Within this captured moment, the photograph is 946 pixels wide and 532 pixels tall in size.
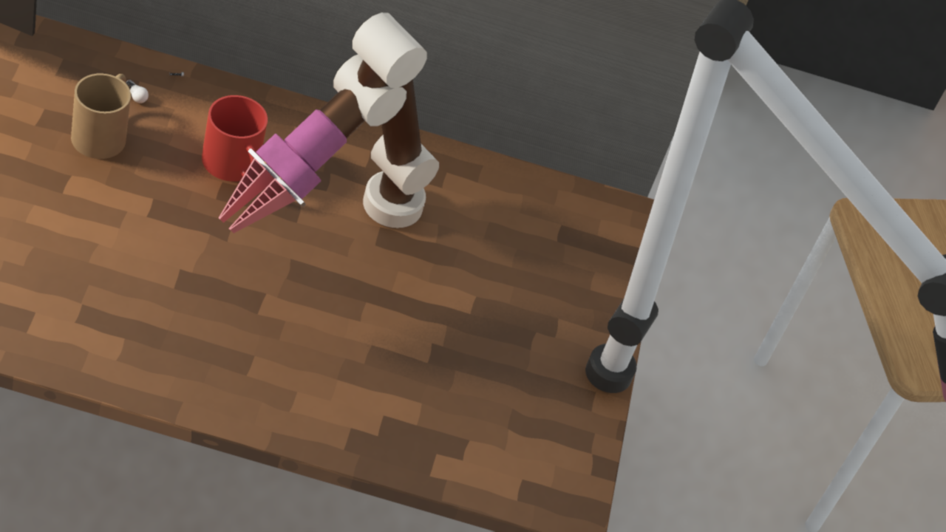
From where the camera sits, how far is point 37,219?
2712mm

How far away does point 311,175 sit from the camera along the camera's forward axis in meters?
2.567

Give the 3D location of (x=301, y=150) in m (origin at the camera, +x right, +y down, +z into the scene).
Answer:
(-0.230, -0.156, 2.568)

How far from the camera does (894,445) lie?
12.142 feet

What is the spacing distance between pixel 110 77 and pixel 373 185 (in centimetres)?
41.5

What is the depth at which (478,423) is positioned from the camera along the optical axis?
2647 mm

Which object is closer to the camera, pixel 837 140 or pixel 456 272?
pixel 837 140

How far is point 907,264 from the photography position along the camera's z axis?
233.0cm

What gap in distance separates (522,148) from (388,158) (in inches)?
24.91

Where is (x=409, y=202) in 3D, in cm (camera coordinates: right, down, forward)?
(-9.5, -9.4, 283.6)

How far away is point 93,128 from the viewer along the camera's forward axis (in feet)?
9.058

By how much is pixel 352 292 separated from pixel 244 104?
0.333m

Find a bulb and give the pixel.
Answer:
(137,91)

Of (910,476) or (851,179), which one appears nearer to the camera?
(851,179)

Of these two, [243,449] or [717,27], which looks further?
[243,449]

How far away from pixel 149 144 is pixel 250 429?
0.527 metres

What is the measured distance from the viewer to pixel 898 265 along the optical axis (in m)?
3.360

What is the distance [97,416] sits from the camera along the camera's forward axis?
3354mm
